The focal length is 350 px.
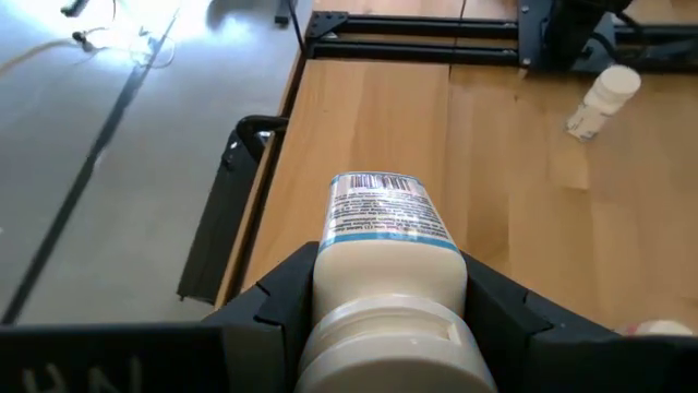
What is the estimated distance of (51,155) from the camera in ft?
5.074

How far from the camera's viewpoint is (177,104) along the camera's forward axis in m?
1.599

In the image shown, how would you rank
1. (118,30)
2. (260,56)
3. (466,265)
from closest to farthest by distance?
(466,265) → (260,56) → (118,30)

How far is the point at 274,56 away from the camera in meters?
1.677

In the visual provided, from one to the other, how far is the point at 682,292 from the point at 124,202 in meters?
1.632

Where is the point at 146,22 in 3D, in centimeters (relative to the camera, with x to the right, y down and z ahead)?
(-109.1, -94.5, 186.0)

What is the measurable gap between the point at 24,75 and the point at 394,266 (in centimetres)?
247.1

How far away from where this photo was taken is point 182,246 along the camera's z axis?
4.264 feet

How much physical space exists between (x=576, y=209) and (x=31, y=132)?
2144 mm

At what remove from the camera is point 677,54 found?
0.478 m

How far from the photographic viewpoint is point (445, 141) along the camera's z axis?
0.467m

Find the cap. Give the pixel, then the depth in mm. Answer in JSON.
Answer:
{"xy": [393, 358], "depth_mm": 62}

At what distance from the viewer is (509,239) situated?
40.5cm

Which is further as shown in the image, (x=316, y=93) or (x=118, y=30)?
(x=118, y=30)

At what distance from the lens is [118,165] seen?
4.879ft

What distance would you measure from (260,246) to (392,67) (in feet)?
1.048

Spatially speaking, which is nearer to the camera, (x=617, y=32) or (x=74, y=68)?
(x=617, y=32)

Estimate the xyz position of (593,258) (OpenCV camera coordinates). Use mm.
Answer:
(269, 65, 387)
